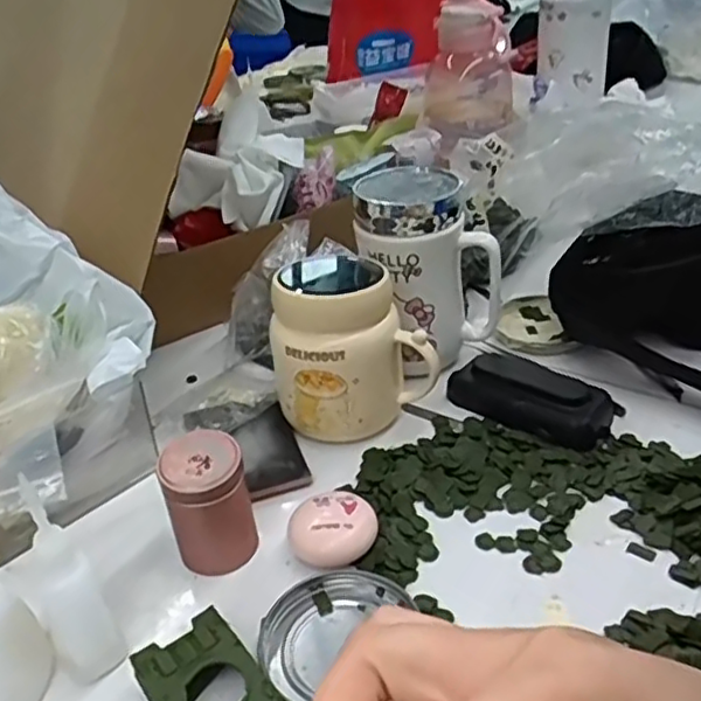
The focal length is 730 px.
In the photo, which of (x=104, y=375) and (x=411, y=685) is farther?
(x=104, y=375)

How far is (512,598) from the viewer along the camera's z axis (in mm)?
378

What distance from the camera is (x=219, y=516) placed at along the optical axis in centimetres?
39.2

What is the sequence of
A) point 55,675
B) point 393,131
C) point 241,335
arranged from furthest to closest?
point 393,131, point 241,335, point 55,675

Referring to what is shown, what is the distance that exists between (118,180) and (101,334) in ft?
0.48

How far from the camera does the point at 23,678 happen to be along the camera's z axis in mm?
336

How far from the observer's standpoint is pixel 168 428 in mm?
507

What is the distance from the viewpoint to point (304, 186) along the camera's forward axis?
0.65 m

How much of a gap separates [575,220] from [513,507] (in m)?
0.25

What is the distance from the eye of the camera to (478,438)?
0.48m

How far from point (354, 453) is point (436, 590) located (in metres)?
0.12

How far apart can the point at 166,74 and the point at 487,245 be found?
0.25 m

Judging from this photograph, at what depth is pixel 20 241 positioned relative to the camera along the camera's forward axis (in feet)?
1.53

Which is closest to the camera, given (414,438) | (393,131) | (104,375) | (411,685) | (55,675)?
(411,685)

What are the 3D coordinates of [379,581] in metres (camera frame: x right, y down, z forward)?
(0.015, 0.122, 0.386)

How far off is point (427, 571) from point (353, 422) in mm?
115

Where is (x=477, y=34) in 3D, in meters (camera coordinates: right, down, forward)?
(0.142, -0.353, 0.817)

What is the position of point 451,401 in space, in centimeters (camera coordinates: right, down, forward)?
(7.2, 3.6, 51.9)

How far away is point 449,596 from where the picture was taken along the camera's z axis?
0.38 meters

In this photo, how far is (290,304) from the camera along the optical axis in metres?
0.45

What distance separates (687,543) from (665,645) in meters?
0.07

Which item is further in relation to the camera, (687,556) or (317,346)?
(317,346)

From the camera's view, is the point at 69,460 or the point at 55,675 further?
the point at 69,460
